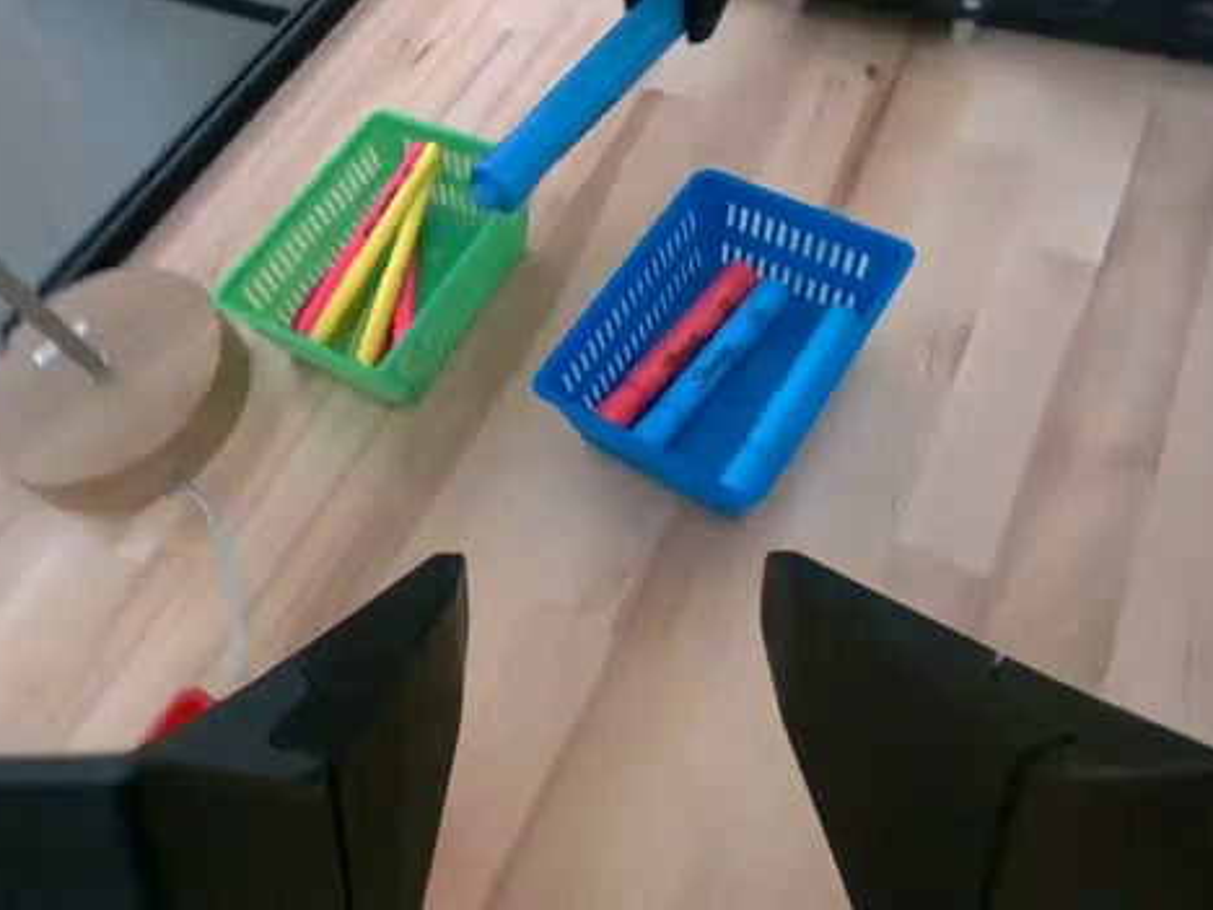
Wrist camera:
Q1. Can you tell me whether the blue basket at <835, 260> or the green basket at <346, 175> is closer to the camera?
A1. The blue basket

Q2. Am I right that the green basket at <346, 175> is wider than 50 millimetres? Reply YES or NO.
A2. YES

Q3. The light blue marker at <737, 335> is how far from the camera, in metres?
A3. 0.418 metres

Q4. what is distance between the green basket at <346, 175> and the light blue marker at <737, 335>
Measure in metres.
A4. 0.239 metres

